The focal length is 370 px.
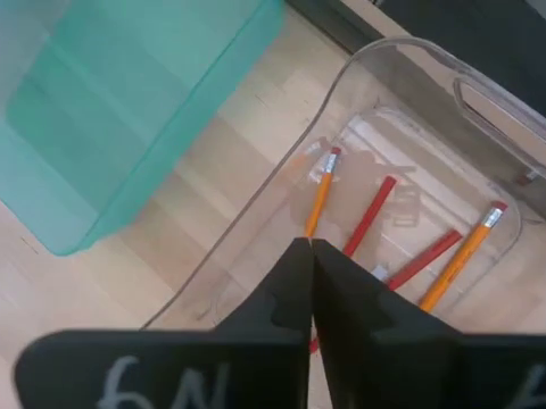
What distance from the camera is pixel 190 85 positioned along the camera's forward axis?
0.285m

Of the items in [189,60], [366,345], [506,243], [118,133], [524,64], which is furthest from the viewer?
[118,133]

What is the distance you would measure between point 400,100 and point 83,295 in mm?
313

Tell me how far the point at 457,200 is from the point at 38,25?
1.204 ft

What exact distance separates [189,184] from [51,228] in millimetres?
110

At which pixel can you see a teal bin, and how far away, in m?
(102, 102), 0.308 m

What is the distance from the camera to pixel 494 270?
0.839ft

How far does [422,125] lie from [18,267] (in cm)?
37.4

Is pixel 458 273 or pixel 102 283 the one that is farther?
pixel 102 283

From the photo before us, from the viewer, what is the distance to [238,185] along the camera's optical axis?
290 mm

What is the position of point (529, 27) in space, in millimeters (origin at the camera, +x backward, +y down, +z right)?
(-229, -110, 159)

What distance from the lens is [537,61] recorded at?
23.0 cm

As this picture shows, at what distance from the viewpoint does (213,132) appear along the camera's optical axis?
29.0 centimetres

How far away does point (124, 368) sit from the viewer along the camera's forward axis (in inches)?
1.37

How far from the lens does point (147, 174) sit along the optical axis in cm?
28.4

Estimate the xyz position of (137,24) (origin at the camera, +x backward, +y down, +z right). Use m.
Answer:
(-0.293, -0.144, -0.108)

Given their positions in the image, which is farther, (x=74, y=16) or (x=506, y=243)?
(x=74, y=16)

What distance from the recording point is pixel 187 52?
0.284 m
